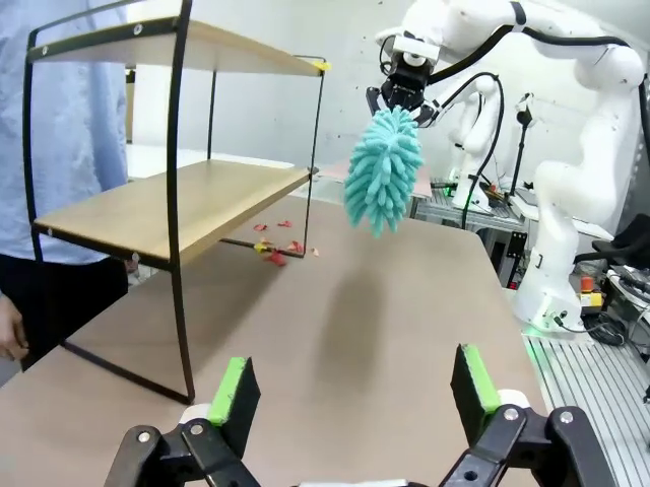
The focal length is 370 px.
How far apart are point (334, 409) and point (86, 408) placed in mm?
257

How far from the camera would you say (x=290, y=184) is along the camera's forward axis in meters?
0.521

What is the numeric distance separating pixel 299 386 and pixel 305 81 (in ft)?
11.000

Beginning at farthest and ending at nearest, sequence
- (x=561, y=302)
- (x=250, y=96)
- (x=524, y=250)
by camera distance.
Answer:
(x=250, y=96) > (x=524, y=250) > (x=561, y=302)

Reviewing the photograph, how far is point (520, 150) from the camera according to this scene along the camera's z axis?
1.996 m

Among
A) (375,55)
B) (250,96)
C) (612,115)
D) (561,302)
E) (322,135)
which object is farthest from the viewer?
(322,135)

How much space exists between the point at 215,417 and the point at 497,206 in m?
2.157

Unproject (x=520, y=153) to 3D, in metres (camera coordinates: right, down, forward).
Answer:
(1.166, -0.673, 2.006)

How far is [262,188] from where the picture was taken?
1.561 ft

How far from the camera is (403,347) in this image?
467mm

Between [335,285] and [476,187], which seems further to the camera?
[476,187]

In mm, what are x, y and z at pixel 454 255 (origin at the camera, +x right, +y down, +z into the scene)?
(276, -16, 798)

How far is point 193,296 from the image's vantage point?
51.4 centimetres

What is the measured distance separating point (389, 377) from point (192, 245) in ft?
0.868

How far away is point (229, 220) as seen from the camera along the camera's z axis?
1.155 feet

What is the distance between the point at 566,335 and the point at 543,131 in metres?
2.896

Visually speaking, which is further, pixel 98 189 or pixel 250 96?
pixel 250 96

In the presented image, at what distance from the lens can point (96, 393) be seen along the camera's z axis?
0.311m

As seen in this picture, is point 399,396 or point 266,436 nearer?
point 266,436

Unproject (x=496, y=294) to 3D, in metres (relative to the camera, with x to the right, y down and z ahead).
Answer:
(0.307, 0.061, 0.641)

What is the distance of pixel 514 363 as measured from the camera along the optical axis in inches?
17.78

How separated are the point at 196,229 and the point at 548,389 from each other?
662 mm

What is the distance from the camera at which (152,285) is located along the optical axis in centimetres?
52.1
